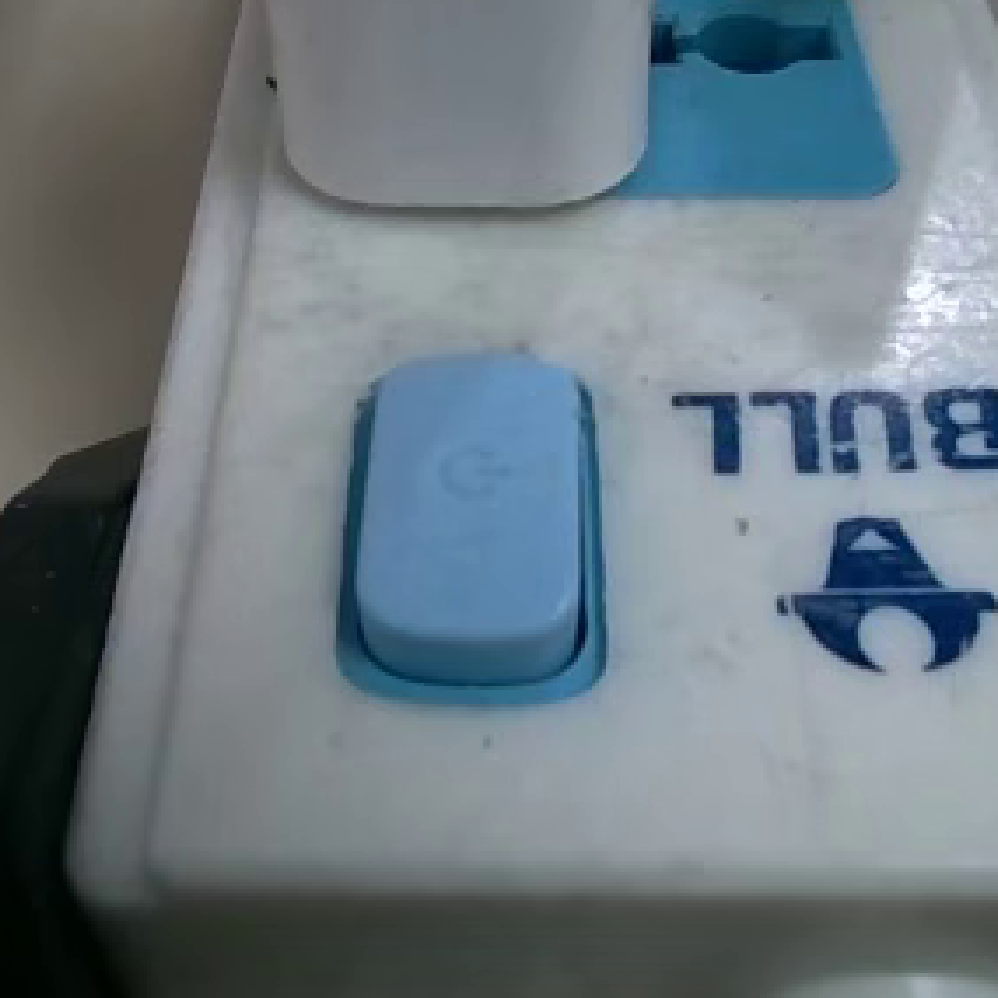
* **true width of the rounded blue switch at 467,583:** 0.5 inches
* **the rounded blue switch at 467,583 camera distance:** 2.7 inches
